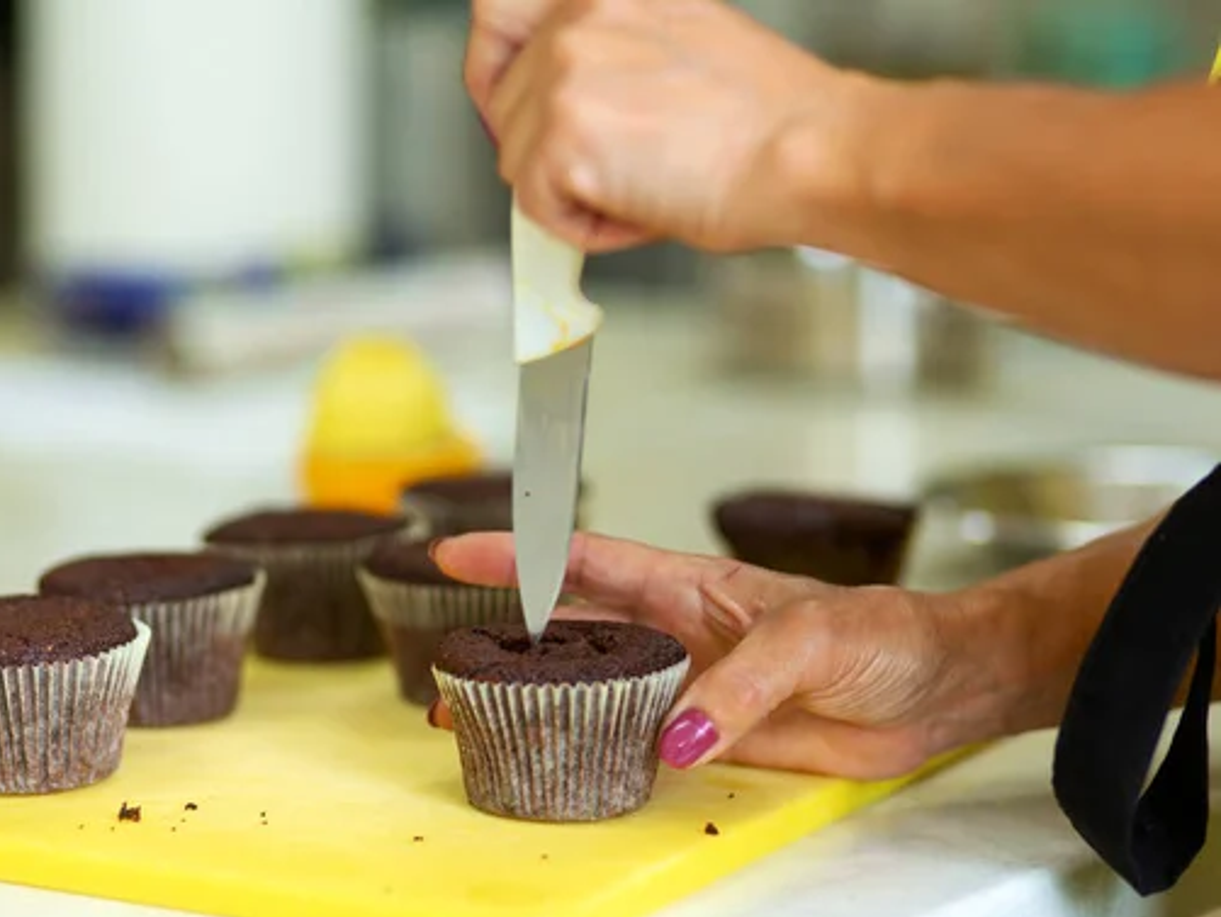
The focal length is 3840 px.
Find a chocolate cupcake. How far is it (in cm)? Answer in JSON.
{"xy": [560, 716], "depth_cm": 108.5}
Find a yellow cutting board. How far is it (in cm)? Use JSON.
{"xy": [322, 828], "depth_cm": 107.7}
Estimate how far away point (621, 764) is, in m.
1.089
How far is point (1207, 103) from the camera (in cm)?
96.8
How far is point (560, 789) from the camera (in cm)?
108.5
